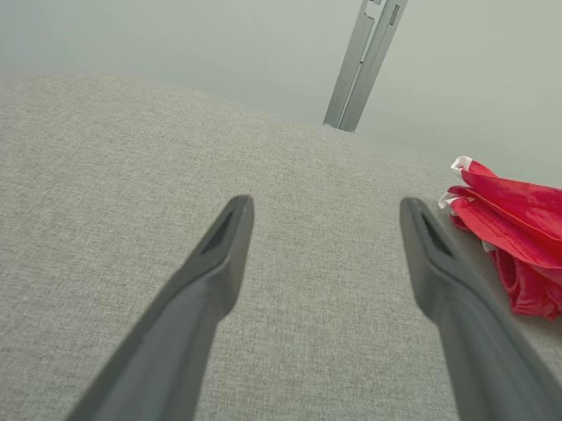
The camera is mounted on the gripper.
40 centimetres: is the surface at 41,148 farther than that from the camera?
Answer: no
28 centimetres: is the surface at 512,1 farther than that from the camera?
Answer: yes
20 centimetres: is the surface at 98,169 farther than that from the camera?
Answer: yes
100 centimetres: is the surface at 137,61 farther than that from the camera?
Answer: no
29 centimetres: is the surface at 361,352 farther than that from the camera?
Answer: no
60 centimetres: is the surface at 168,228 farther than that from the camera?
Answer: no
